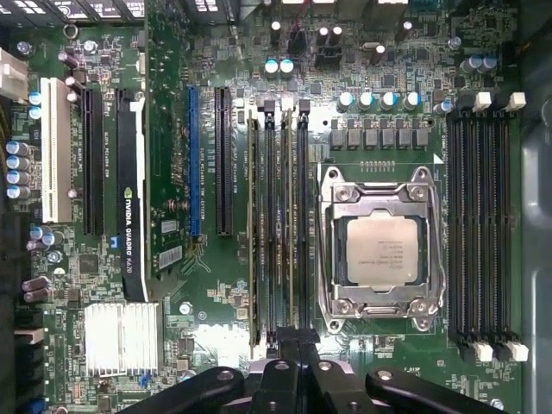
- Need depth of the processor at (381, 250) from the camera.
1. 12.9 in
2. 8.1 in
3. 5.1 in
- 2.
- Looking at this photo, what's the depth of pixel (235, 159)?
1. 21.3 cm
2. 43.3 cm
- 1.
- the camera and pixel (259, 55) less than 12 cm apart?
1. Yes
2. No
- 2.
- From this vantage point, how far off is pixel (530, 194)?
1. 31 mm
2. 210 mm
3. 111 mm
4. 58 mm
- 2.
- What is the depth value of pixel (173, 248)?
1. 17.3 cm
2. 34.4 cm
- 1.
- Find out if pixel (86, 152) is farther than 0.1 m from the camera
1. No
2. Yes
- 2.
